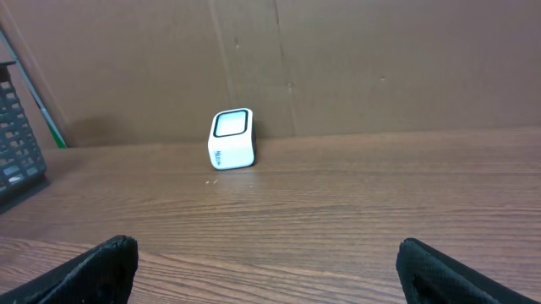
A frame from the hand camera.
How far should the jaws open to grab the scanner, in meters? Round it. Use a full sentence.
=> The real-world width of the scanner is close to 0.09 m.
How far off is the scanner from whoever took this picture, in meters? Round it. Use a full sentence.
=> Looking through the camera, the scanner is about 0.54 m away.
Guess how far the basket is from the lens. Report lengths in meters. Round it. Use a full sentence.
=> The estimated depth of the basket from the camera is 0.58 m.
